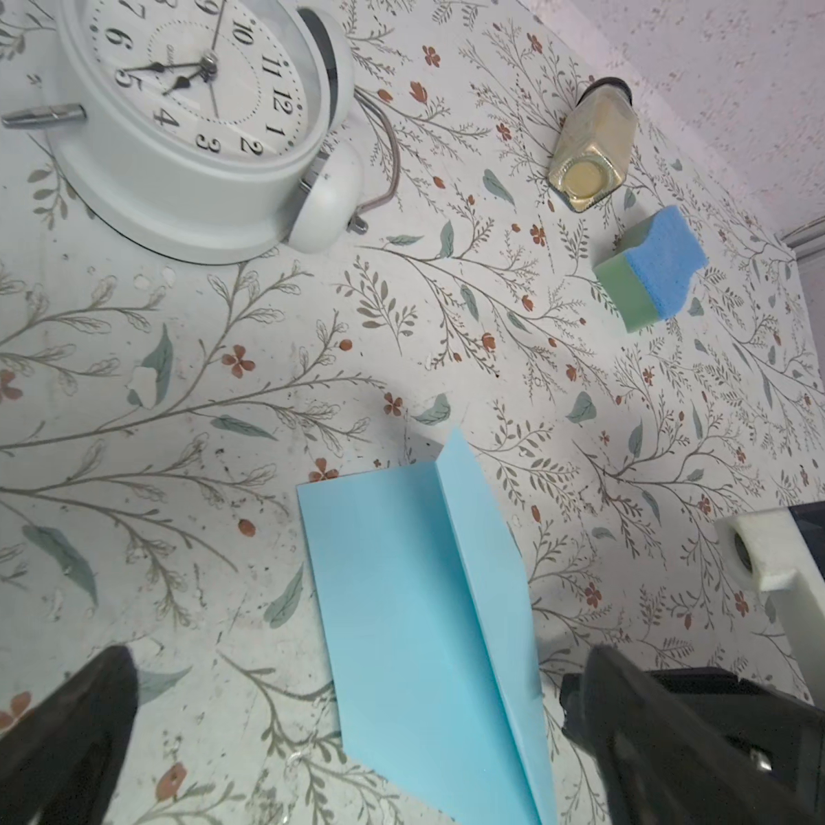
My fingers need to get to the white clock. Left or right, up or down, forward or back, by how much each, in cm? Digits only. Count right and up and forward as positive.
-6, +11, +15
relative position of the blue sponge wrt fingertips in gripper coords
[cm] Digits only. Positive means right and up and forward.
+24, +2, +30
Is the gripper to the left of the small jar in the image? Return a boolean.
true
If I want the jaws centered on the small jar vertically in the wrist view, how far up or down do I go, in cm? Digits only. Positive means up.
+9
